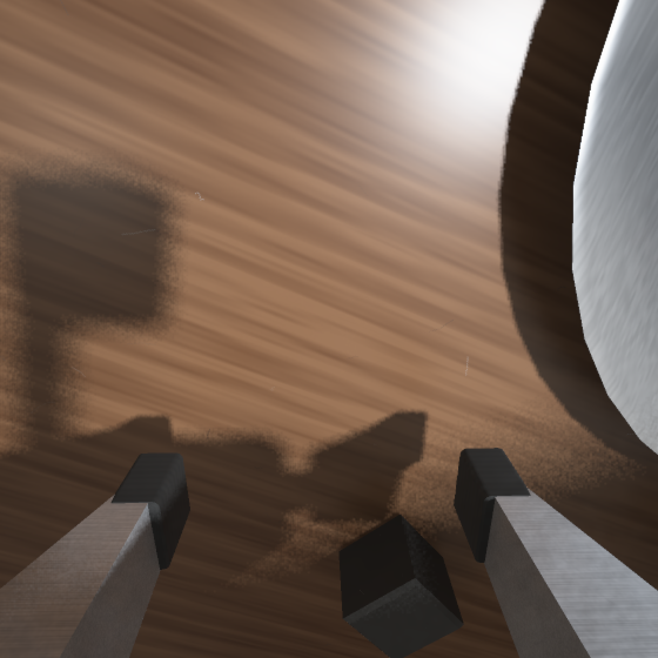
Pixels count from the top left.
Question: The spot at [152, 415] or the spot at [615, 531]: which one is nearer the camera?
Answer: the spot at [152, 415]

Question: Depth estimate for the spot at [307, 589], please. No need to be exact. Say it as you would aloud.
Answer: sixteen centimetres

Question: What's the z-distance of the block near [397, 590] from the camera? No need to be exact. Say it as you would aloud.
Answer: thirteen centimetres

